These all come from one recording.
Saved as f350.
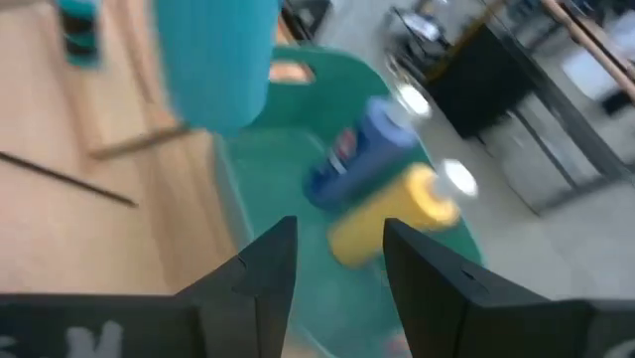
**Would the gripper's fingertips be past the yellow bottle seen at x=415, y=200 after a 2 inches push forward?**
no

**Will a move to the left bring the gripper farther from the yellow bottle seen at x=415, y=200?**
yes

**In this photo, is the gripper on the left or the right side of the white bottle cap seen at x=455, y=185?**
left

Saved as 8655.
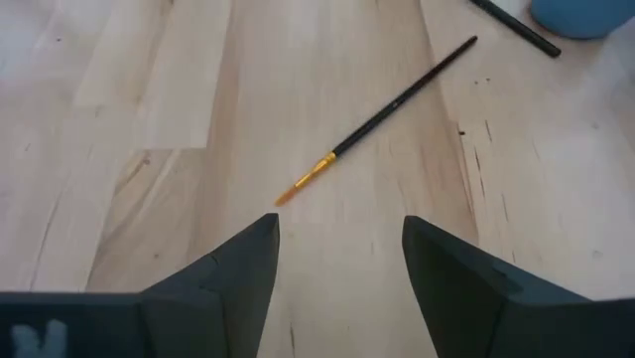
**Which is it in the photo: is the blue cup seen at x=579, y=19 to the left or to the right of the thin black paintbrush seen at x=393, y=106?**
right

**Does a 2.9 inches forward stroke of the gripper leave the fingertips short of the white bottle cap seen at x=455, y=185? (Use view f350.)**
yes

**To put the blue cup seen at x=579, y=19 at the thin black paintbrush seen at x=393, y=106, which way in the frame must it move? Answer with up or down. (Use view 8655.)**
down

